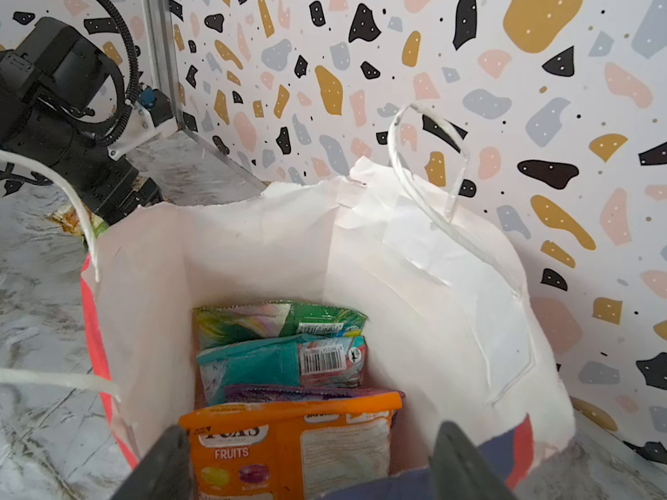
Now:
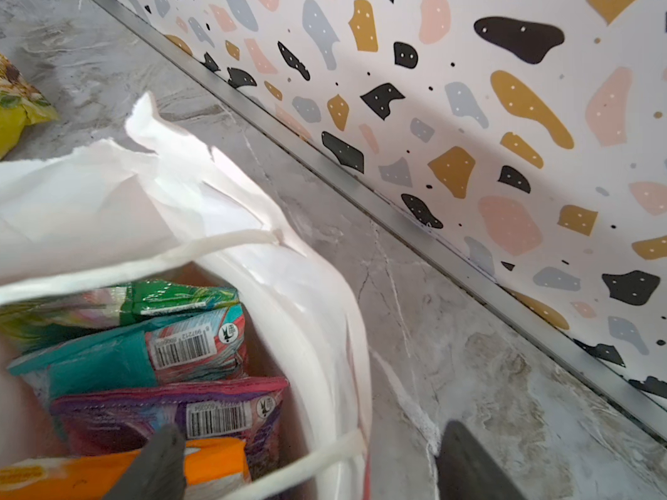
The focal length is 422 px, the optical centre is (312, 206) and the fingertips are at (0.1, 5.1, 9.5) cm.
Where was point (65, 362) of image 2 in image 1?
[239, 357]
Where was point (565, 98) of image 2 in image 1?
[584, 211]
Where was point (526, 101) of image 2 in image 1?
[558, 215]
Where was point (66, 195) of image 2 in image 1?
[299, 213]
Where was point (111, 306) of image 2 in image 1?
[279, 317]
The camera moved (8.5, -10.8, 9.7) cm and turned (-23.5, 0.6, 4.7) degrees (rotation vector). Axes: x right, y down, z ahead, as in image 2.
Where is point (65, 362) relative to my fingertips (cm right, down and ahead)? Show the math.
Same point in image 1: (239, 357)
Lens distortion: small
Corrected for the turn = (239, 357) rotated by (23.5, -0.6, -4.7) degrees = (244, 183)
Parallax in x = 244 - 65 = 179 px
Pixels from centre = 244 - 312 = -68 px
Depth = (focal length * move right - pixels from centre * move ahead) / parallax = (422 * 8.5 - (-68) * 9.7) / 179 = (3587 - (-659.6)) / 179 = 4246.6 / 179 = 23.7 cm
Right of the camera ≈ -13.9 cm
Down from the camera ≈ 8.2 cm
Offset = (right, down, depth) - fingertips = (-13.9, 8.2, 23.7) - (0.1, 5.1, 9.5) = (-14.0, 3.1, 14.2) cm
Between the fingers? no
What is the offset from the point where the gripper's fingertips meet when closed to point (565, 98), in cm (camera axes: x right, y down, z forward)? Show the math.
Same point in image 1: (584, 211)
Lens distortion: small, but non-square pixels can throw off triangulation
Depth ≈ 25.5 cm
Right of the camera ≈ 15.3 cm
Down from the camera ≈ -6.1 cm
Offset = (right, down, depth) - fingertips = (15.3, -6.1, 25.5) - (0.1, 5.1, 9.5) = (15.2, -11.2, 16.0) cm
Between the fingers? no
